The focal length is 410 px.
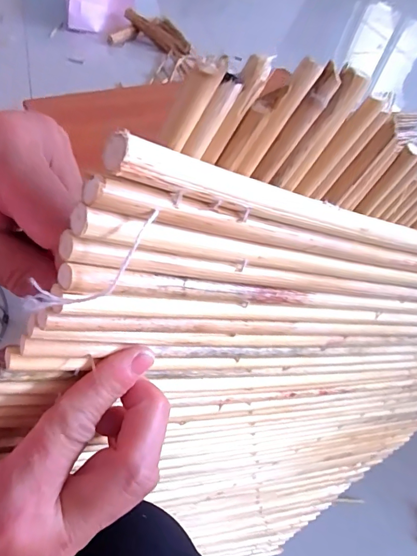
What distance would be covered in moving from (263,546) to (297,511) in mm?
96

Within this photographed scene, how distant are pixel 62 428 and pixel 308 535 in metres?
0.669

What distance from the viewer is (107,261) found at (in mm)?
123

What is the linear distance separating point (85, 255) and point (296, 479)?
1.329 feet

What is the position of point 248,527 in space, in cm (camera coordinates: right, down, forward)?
(4.7, 30.1, 46.9)

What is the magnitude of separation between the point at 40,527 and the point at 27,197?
0.117 m

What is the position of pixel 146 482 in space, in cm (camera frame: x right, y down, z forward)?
(-2.3, 7.5, 13.8)

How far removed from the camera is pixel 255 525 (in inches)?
18.76

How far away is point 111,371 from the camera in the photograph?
0.151 metres

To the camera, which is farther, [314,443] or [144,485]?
[314,443]

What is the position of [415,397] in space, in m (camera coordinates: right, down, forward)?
(0.186, 0.117, 0.419)

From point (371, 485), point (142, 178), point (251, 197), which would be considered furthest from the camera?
point (371, 485)

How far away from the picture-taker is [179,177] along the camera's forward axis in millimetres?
115

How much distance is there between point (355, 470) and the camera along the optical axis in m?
0.505

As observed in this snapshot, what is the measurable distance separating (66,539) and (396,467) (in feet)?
2.493

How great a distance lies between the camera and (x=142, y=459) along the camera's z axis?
0.139 meters

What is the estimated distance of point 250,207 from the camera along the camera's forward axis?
13.7 cm

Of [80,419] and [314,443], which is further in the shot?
[314,443]

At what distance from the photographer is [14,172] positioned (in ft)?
0.462

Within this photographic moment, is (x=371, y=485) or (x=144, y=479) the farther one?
(x=371, y=485)

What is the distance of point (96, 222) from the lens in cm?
11.1

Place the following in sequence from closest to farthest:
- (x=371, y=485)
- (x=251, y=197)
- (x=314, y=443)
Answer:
(x=251, y=197) → (x=314, y=443) → (x=371, y=485)

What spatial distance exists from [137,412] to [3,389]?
5.3cm
